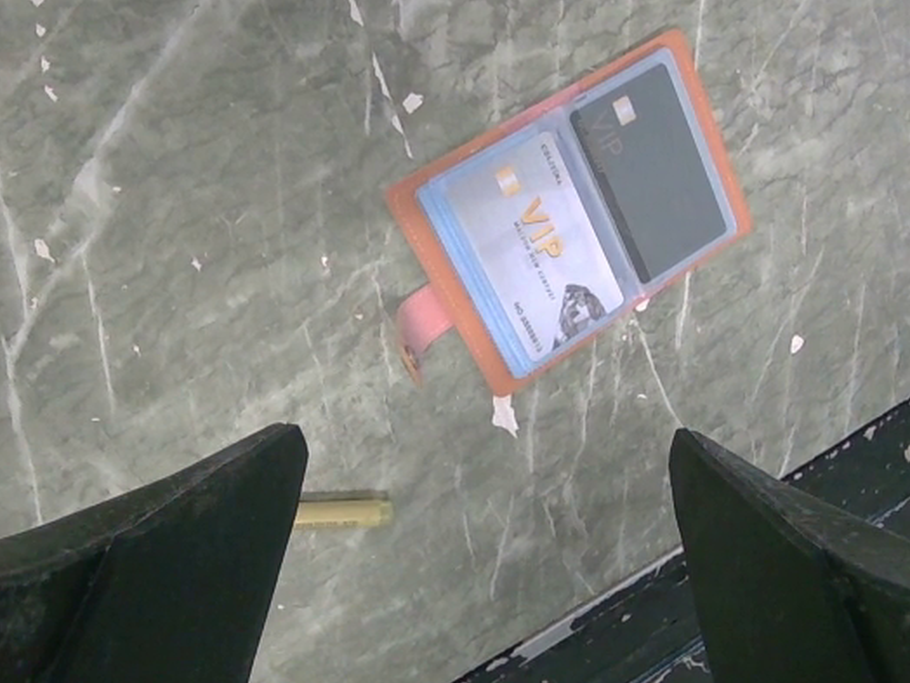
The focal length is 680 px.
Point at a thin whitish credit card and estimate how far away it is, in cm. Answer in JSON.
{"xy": [520, 207], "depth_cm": 28.9}
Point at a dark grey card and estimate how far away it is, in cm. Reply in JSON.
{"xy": [636, 136], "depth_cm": 30.8}
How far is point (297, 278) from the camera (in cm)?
26.9
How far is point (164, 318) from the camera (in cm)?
25.3
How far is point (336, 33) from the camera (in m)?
0.258
